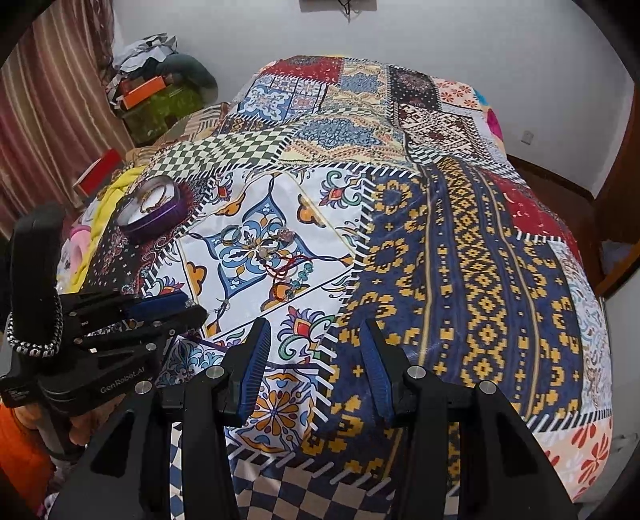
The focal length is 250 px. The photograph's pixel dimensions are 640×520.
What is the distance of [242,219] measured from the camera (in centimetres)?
25.2

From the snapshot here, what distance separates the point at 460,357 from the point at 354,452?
0.225 ft

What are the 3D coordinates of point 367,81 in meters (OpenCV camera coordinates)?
(0.155, -0.514, 0.542)

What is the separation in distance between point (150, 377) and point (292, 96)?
26.29 inches

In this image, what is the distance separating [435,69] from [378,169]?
4.389 ft

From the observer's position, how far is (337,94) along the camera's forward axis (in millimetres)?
526

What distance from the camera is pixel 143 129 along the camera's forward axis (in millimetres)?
1196

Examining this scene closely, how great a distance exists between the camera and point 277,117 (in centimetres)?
52.0

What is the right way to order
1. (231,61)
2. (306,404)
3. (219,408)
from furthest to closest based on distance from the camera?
(231,61), (306,404), (219,408)

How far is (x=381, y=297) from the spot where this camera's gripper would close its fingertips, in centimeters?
5.1

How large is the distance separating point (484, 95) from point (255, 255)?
5.190 feet

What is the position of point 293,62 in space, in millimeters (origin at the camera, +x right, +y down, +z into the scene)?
(-56, -629, 578)

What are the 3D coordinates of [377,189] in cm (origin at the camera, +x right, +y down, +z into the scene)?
(6.5, -7.5, 23.5)

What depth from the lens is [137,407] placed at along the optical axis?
0.162ft

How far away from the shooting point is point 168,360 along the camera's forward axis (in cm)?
16.7

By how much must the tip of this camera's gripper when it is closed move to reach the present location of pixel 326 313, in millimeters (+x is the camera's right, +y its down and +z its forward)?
(10, 1, 57)

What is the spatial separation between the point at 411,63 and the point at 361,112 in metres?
1.045

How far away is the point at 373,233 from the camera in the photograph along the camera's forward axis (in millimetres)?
221

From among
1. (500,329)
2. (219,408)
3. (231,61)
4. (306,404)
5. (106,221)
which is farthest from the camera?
(231,61)

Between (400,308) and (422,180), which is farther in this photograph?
(422,180)

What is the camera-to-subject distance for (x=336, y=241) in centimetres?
22.8

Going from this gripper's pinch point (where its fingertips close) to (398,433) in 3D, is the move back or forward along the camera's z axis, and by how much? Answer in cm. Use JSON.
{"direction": "back", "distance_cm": 3.9}

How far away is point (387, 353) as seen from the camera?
9.4 cm

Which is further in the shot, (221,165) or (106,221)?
(106,221)

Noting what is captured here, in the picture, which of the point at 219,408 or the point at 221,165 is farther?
the point at 221,165

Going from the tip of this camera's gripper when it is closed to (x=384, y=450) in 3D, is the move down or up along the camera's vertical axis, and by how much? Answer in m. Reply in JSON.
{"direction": "down", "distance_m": 0.051}

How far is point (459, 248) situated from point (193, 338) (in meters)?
0.214
